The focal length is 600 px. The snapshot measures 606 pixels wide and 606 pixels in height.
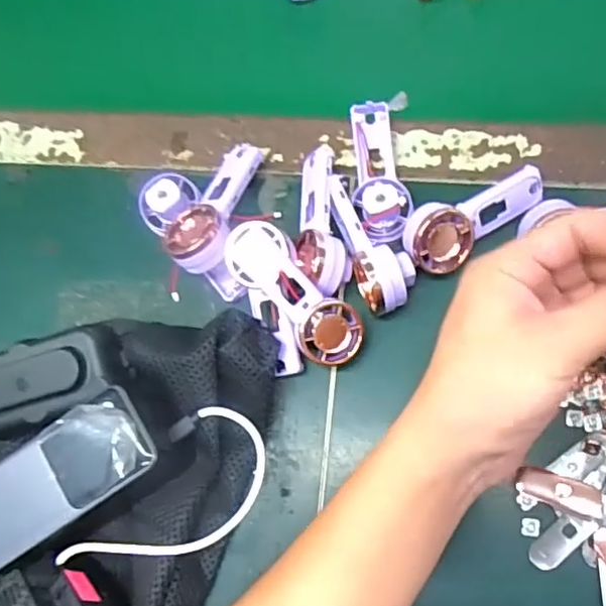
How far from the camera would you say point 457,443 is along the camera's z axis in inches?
10.23

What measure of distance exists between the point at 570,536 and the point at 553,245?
177 mm

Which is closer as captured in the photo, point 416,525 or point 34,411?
point 416,525

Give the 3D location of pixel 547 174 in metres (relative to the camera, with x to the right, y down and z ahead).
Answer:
(0.159, -0.082, 0.392)

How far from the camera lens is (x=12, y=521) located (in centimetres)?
33.8

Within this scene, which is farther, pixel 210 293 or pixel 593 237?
pixel 210 293

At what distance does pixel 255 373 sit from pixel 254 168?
0.141 m

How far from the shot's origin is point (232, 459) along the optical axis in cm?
36.4

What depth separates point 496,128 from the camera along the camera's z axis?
40.9 centimetres

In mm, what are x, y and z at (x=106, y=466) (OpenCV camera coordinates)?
(-108, 92, 332)

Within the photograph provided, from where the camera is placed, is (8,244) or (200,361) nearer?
(200,361)

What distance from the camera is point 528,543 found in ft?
1.075

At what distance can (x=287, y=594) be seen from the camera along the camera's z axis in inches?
10.47

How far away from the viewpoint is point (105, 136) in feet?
1.518

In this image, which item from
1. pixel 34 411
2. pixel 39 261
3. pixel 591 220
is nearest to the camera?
pixel 591 220

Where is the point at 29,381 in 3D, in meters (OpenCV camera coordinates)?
(-0.160, 0.049, 0.368)

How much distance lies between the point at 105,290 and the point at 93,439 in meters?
0.128

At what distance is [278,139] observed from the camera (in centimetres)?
43.9

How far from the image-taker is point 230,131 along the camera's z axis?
0.444 m

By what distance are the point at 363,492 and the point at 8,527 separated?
0.209 metres

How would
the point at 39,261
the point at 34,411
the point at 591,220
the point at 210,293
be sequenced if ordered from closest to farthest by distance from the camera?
the point at 591,220 → the point at 34,411 → the point at 210,293 → the point at 39,261

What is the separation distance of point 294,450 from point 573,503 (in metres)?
0.173

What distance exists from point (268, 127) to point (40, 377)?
0.224m
